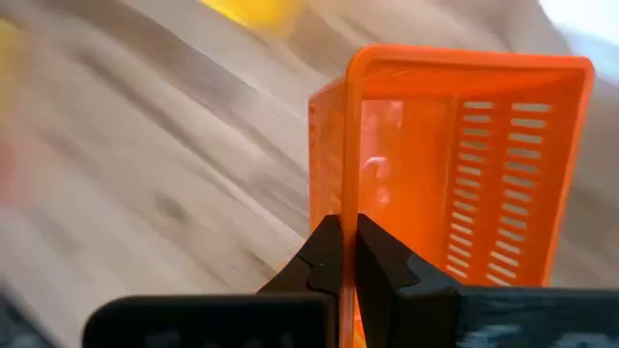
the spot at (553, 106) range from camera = 0.127 metres
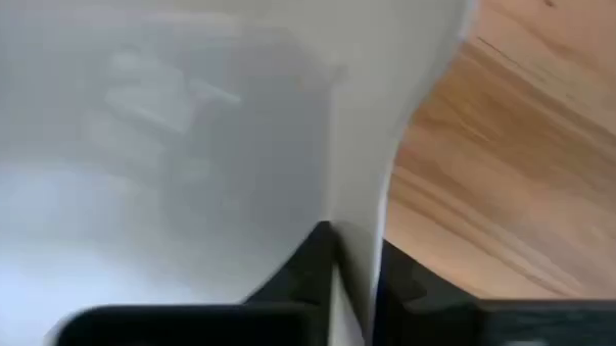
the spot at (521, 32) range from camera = 0.113 metres
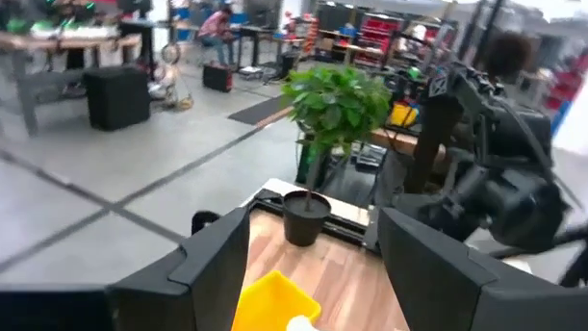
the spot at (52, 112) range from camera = 3.375 metres
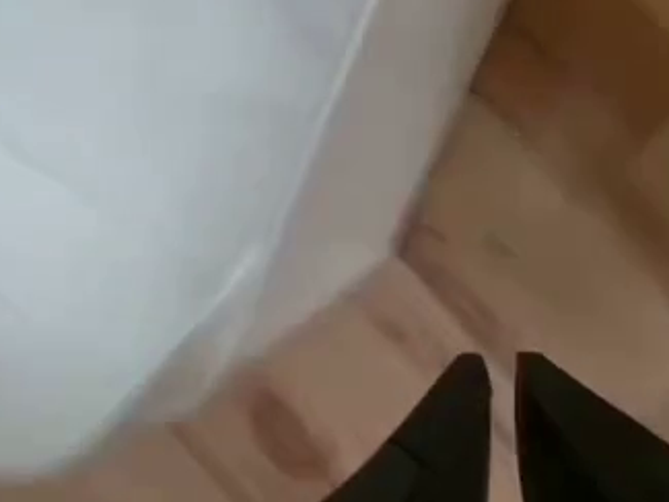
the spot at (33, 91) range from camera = 0.230 metres
